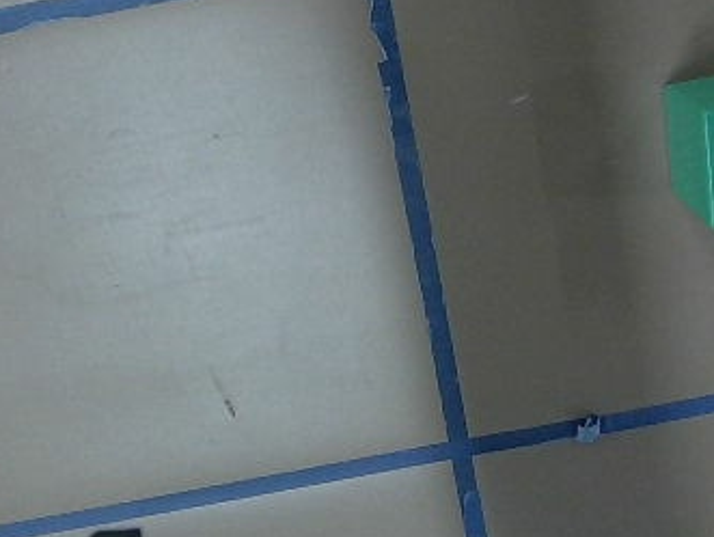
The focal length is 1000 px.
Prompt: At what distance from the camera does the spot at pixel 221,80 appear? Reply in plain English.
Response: From the lens, the spot at pixel 221,80 is about 41.4 centimetres away.

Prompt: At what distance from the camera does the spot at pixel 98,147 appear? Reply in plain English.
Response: From the lens, the spot at pixel 98,147 is about 42.5 centimetres away.

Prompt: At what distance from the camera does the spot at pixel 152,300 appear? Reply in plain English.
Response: From the lens, the spot at pixel 152,300 is about 45.4 centimetres away.

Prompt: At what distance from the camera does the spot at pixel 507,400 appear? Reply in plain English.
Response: From the lens, the spot at pixel 507,400 is about 47.8 centimetres away.

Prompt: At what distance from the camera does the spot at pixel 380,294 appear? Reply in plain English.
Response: From the lens, the spot at pixel 380,294 is about 45.5 centimetres away.

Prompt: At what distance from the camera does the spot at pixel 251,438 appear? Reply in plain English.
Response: From the lens, the spot at pixel 251,438 is about 48.3 centimetres away.

